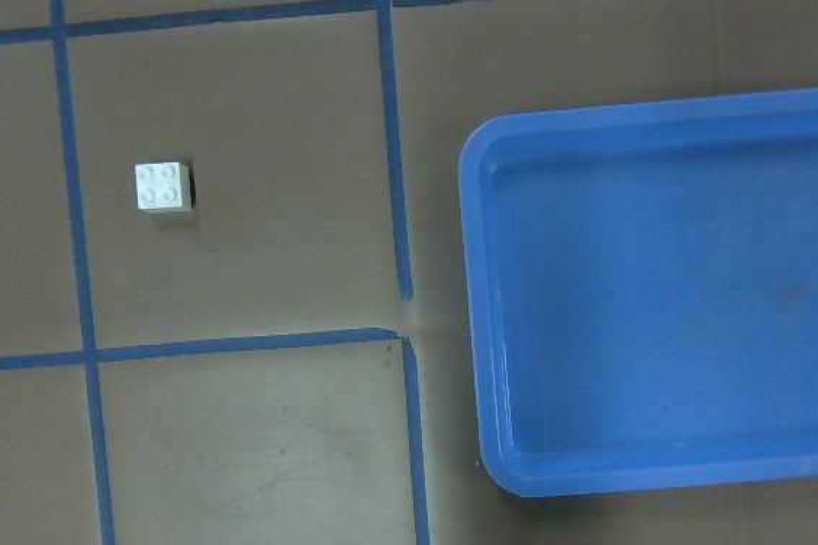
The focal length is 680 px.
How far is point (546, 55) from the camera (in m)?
0.47
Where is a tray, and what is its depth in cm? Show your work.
Position in the image: (678, 260)
Opposite edges: (672, 101), (702, 483)
Apparent span = sqrt((702 - 672)^2 + (483 - 101)^2) = 383 px
Actual span: about 25.7 cm
Distance from the camera = focal length * actual span / apparent span = 680 * 25.7 / 383 = 45.6 cm
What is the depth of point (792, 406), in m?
0.49
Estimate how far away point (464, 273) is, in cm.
49.0
